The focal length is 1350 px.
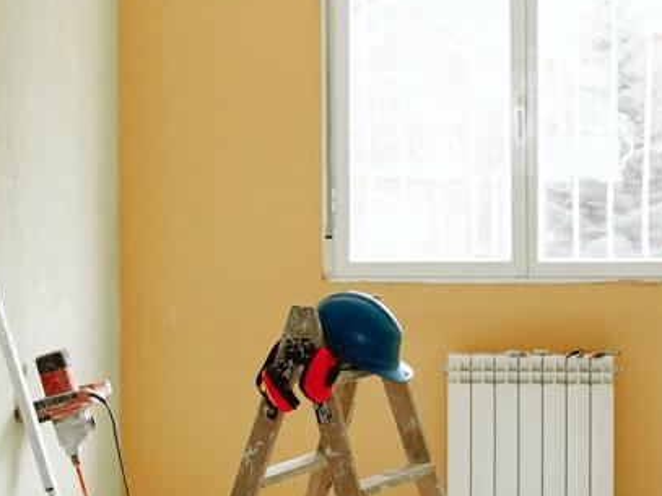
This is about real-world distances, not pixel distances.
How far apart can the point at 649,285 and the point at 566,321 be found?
32cm

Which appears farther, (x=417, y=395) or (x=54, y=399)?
(x=417, y=395)

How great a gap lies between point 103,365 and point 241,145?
0.92 metres

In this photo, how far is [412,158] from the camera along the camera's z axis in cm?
489

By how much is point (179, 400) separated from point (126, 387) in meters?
0.20

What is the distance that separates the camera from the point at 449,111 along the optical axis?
16.0 ft

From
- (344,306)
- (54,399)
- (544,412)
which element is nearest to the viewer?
(344,306)

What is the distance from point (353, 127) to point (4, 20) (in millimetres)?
1565

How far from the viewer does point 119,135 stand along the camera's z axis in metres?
4.92

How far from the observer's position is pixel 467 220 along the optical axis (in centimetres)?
488

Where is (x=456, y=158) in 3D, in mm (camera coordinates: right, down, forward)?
(455, -325, 4881)

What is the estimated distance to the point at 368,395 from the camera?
4.96 m

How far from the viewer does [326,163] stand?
486cm

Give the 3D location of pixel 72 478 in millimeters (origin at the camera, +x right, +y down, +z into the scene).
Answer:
(-815, 727, 4326)

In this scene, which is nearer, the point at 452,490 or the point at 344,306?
the point at 344,306

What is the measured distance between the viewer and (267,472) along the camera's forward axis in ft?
10.4

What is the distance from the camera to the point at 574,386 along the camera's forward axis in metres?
4.75

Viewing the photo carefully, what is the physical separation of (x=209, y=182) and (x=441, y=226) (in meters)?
0.86

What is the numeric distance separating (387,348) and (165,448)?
6.82 feet

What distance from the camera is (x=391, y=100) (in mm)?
4883

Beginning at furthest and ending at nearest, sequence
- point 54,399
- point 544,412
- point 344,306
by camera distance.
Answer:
point 544,412 > point 54,399 > point 344,306

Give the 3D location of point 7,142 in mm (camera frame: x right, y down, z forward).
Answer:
(-883, -289, 3704)

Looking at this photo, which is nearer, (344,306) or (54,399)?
(344,306)
